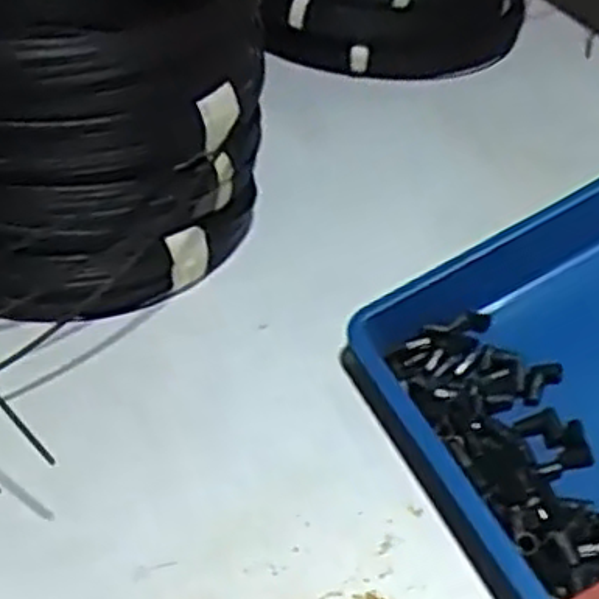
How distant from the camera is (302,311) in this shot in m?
0.631

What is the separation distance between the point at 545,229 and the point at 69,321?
0.294 m

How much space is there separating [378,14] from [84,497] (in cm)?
55.0

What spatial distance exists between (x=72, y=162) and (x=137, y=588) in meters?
0.245

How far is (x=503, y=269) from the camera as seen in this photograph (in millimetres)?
578

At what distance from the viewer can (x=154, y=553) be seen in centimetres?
45.4

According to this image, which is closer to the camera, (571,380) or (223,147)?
(571,380)

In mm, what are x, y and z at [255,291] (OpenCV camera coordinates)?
(-30, -5, 642)

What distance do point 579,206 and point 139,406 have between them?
28.5cm

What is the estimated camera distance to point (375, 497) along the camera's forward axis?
489 millimetres

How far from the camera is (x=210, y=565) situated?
45.4 centimetres

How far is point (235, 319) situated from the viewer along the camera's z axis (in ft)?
2.020

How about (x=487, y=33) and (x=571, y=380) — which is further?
(x=487, y=33)

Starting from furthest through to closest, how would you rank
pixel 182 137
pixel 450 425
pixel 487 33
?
pixel 487 33 > pixel 182 137 > pixel 450 425

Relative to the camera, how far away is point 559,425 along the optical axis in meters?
0.505

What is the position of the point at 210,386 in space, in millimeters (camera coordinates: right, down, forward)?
(-52, 51, 557)

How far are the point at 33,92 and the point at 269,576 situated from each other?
0.280m

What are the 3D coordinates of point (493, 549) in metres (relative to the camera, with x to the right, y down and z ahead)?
(0.092, 0.119, 0.446)

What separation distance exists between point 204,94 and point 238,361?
161mm

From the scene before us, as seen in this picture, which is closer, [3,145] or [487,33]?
[3,145]

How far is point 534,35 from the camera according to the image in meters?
1.006

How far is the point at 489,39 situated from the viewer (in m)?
0.925

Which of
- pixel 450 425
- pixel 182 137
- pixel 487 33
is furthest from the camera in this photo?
pixel 487 33
